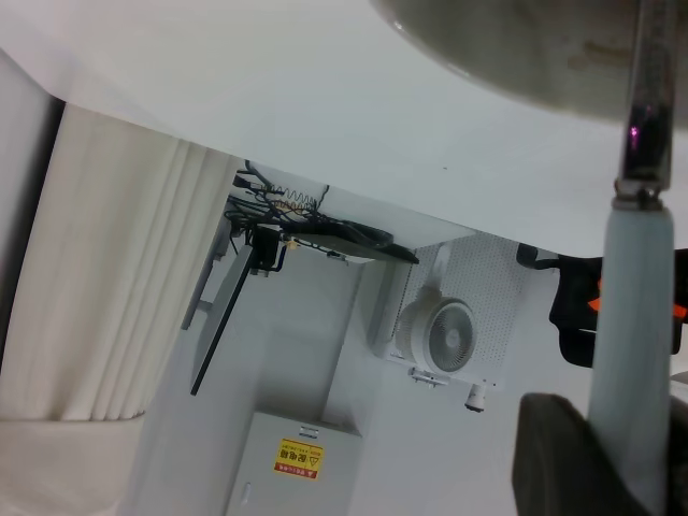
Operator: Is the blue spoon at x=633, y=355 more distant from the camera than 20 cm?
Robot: Nope.
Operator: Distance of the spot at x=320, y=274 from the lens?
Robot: 253 cm.
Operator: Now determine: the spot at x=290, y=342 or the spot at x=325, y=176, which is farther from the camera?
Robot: The spot at x=290, y=342.
